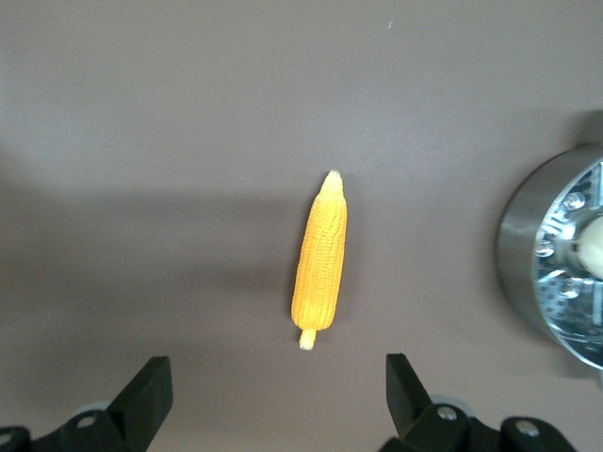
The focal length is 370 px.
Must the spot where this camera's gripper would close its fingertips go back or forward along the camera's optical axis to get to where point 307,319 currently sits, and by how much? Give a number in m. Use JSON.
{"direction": "forward", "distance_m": 0.234}

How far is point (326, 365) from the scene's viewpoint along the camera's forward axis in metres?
0.447

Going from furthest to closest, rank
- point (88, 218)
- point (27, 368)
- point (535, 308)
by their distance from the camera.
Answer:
point (27, 368) → point (88, 218) → point (535, 308)

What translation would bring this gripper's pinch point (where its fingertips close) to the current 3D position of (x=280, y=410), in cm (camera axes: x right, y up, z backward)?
(-1.9, -17.1, -29.4)

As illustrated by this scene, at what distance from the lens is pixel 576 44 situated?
0.380 metres

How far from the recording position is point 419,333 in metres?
0.436

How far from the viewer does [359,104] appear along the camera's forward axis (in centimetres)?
39.9

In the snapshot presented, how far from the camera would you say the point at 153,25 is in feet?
1.295

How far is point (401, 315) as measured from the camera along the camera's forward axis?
434mm

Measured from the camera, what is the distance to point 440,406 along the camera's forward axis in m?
0.108

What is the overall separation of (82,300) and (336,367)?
32.4cm

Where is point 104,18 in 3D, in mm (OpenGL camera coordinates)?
(-219, 229, -395)

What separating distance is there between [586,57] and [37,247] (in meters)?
0.656

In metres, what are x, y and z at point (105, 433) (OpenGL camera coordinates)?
(-0.053, -0.055, -0.097)

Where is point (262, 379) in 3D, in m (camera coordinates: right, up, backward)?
(-0.052, -0.189, -0.453)

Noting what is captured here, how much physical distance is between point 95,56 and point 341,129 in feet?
0.937

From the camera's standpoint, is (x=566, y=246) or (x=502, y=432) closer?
(x=502, y=432)

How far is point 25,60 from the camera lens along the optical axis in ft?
1.330

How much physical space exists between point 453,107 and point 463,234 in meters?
0.142

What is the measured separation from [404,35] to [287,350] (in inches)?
15.07

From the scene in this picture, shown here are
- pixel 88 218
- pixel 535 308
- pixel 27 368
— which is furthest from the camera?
pixel 27 368

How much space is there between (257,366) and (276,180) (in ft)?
0.757

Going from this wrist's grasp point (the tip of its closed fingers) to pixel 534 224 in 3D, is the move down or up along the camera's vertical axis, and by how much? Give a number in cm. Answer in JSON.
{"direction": "up", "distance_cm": 6.3}

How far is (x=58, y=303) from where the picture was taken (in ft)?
1.470

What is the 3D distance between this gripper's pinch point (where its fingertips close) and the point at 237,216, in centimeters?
27.7

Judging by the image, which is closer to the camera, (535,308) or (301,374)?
(535,308)

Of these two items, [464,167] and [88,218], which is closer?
[464,167]
